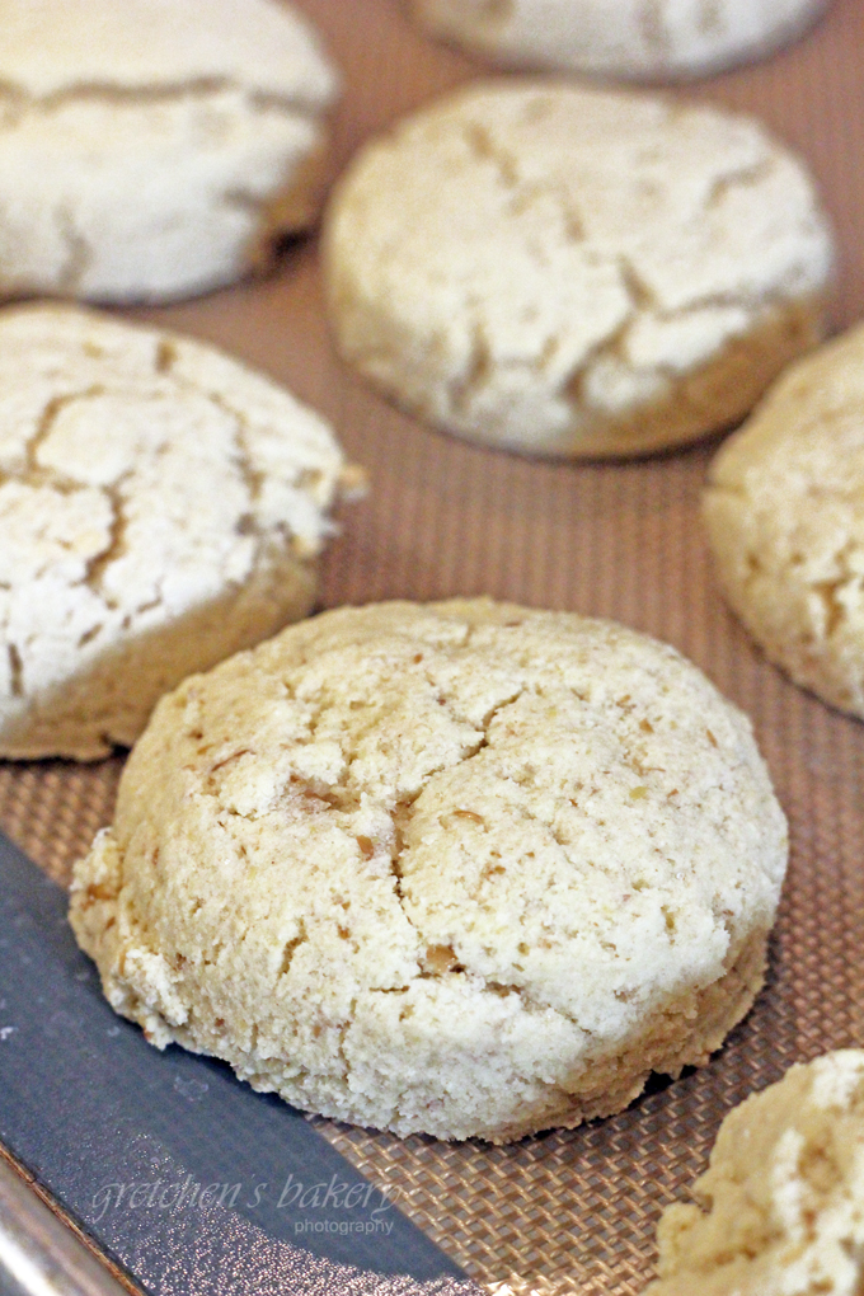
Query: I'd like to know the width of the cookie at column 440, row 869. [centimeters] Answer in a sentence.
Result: I'd say 7.3 centimeters.
